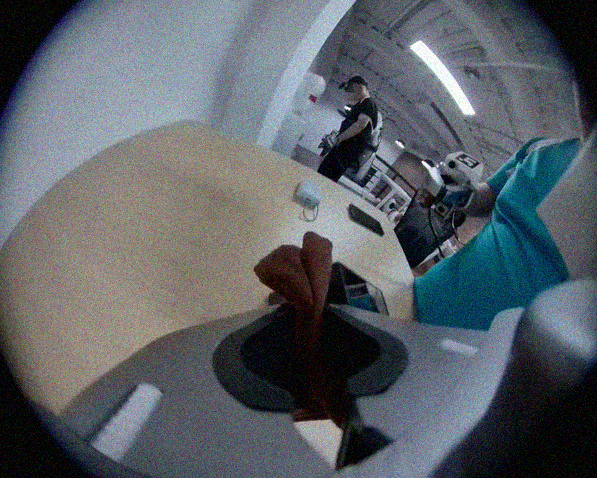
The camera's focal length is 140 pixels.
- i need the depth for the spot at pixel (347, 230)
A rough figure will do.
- 361 millimeters.
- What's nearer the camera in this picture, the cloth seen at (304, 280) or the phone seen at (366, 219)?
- The cloth.
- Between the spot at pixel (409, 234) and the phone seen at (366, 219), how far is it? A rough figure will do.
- 743 millimeters.
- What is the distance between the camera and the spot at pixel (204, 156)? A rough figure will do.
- 286 millimeters.
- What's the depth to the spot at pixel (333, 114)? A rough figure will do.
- 3298 millimeters.
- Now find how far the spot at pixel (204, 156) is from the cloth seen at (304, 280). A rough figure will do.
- 386 millimeters.
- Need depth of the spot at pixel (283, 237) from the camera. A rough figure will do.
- 249 millimeters.
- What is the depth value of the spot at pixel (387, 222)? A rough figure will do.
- 555 millimeters.
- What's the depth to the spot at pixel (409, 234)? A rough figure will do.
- 884 millimeters.
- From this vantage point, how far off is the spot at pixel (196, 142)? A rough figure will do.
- 308 millimeters.
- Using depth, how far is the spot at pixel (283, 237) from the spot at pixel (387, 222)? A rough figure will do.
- 518 millimeters.
